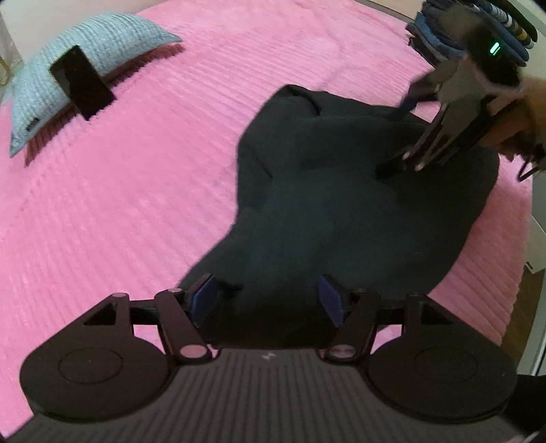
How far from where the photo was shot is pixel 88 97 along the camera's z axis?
1.185ft

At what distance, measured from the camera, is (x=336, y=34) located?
1.733ft

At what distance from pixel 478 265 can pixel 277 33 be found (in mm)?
666

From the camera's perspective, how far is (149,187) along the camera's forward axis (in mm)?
316

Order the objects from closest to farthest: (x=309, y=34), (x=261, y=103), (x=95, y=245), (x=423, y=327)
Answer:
(x=423, y=327), (x=95, y=245), (x=261, y=103), (x=309, y=34)

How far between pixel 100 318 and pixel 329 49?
2.113 feet

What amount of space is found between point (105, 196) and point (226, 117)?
0.221 m

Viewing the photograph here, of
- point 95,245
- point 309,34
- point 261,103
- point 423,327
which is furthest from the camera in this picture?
point 309,34

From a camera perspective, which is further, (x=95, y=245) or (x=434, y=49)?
(x=434, y=49)

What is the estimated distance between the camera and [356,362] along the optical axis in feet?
0.202

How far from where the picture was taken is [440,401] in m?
0.039

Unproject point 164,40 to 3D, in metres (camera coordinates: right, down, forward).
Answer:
(-0.238, -0.423, 0.415)

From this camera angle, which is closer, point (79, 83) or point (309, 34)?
point (79, 83)

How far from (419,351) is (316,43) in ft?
2.169

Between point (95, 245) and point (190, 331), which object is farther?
point (95, 245)

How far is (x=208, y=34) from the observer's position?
51.2 centimetres

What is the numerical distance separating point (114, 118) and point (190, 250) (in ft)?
1.023

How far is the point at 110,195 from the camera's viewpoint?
0.308 meters

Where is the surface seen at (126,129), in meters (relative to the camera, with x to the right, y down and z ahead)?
(-0.245, -0.169, 0.358)

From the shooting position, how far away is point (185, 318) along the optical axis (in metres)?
0.083

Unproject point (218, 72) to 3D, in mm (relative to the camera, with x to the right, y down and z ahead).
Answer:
(-104, -311, 427)

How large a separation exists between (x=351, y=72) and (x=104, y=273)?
1.888 ft

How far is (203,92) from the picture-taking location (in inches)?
15.64
